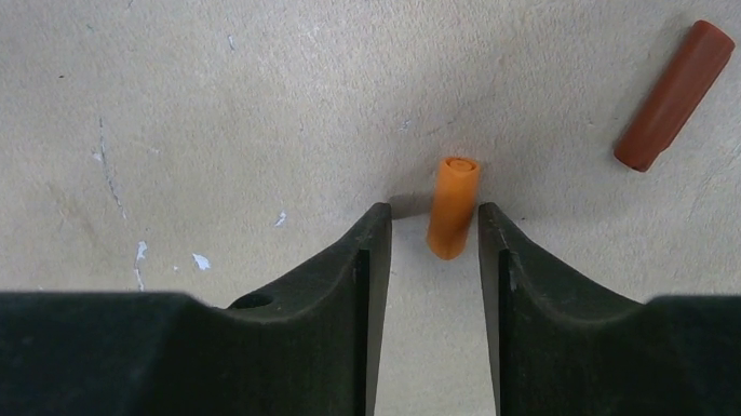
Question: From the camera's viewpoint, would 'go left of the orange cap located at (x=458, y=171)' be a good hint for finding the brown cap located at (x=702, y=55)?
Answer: No

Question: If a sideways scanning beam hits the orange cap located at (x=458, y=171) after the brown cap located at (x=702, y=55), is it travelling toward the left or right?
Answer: Left

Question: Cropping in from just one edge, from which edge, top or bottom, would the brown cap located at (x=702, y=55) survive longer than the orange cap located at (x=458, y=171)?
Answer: Bottom

